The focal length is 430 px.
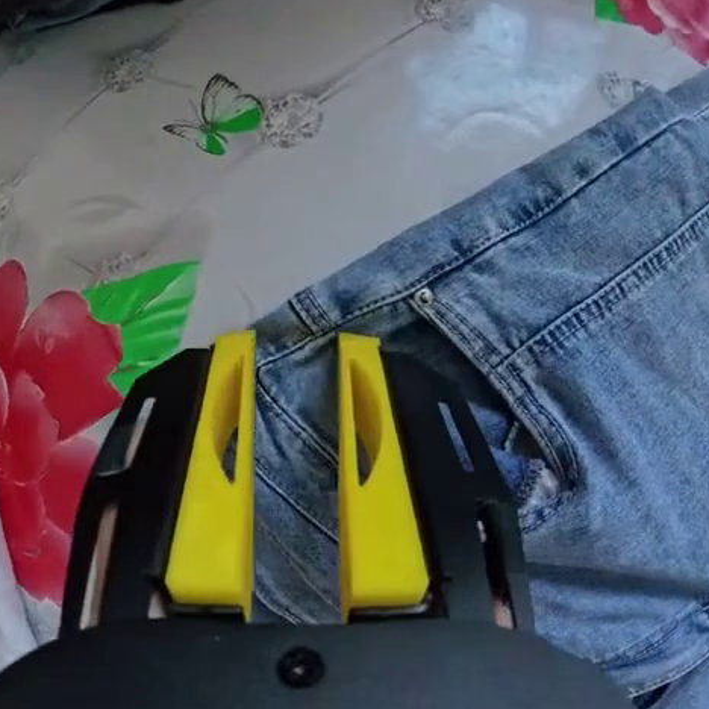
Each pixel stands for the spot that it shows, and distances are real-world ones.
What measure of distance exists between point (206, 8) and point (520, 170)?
0.281m

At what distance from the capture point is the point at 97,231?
9.95 inches

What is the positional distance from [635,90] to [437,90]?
0.167 m

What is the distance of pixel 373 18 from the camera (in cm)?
26.0

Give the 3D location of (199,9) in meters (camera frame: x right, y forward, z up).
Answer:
(-0.122, 0.264, 0.285)

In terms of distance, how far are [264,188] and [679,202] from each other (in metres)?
0.265

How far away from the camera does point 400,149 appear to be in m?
0.252

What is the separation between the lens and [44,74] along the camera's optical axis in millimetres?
264

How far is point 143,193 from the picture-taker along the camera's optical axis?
254 millimetres

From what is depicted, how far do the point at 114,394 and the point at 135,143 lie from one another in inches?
7.10

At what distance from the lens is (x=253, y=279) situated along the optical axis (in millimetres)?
249

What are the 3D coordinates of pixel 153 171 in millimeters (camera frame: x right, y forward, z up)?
(-137, 254, 126)

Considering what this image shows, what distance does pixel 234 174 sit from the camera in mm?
253

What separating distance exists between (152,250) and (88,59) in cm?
20.9

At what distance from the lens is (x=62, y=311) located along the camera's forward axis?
0.250 meters

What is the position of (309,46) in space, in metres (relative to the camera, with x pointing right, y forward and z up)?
(-0.028, 0.259, 0.224)

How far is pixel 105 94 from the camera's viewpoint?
260mm

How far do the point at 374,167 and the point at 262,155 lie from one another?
0.074 metres
